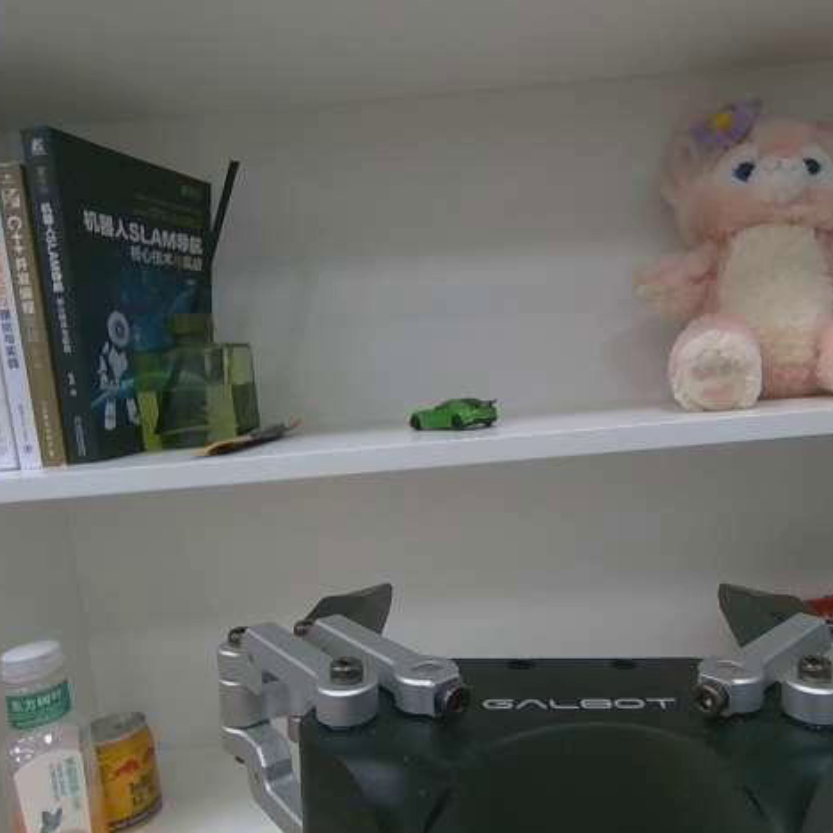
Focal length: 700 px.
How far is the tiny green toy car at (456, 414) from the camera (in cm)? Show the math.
Actual size: about 7.8 cm
Opposite edges: (409, 420), (498, 409)
Size in the image = sqrt((498 - 409)^2 + (420 - 409)^2) = 90 px
Distance = focal length * actual size / size in the image = 700 * 7.8 / 90 = 60.7 cm
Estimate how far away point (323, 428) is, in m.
0.71
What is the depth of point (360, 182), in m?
0.71
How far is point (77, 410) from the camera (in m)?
0.55
